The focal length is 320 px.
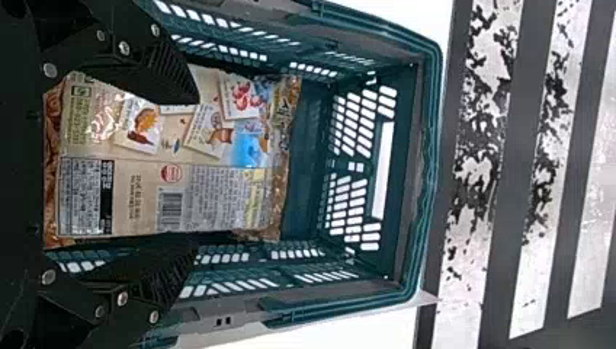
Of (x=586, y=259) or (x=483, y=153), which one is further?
(x=586, y=259)

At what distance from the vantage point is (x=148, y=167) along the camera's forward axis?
0.838ft

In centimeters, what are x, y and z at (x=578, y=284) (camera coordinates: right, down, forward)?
(208.3, 85.7, 240.3)

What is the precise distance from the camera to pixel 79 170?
23.6 cm

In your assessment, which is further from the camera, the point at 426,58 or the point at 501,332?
the point at 501,332

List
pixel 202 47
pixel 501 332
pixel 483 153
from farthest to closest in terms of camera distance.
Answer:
pixel 501 332 > pixel 483 153 > pixel 202 47

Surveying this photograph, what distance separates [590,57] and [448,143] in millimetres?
1463

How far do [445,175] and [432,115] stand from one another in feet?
4.896

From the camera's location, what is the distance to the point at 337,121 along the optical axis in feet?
1.199

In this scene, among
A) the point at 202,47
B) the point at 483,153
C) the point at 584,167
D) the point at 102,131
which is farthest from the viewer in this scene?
the point at 584,167

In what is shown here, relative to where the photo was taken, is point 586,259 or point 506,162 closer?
point 506,162

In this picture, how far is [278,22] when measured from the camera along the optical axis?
210 mm

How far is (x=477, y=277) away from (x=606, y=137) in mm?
1624

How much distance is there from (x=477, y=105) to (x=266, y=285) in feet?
5.724

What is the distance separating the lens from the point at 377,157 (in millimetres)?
304

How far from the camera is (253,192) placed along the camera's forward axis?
11.76 inches

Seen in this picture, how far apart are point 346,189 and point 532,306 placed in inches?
98.21

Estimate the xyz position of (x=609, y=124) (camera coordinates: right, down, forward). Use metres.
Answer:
(2.263, -0.366, 2.349)

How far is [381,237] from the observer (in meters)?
0.280

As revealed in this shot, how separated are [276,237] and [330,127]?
0.469ft

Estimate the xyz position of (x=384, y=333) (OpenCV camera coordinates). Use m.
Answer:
(0.111, 0.235, 0.458)

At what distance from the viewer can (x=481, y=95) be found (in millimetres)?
1660

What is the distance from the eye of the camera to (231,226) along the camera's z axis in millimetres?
291
